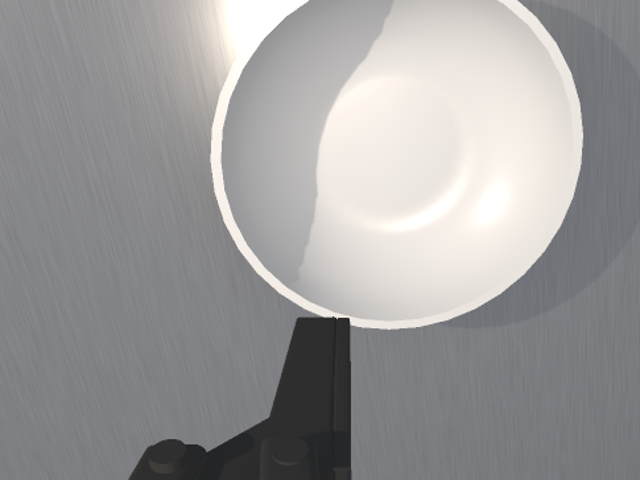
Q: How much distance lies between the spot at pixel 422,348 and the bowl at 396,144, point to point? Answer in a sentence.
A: The vector from the spot at pixel 422,348 to the bowl at 396,144 has a length of 8.1 cm.
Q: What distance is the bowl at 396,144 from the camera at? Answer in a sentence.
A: In camera coordinates, the bowl at 396,144 has a depth of 22.5 cm.
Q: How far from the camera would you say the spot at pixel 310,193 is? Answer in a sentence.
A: The camera sees the spot at pixel 310,193 at a depth of 22.9 cm.
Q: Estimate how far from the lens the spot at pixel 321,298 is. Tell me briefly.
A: The spot at pixel 321,298 sits 22.1 cm from the camera.
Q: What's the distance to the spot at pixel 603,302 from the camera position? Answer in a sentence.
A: The depth at the spot at pixel 603,302 is 25.2 cm.
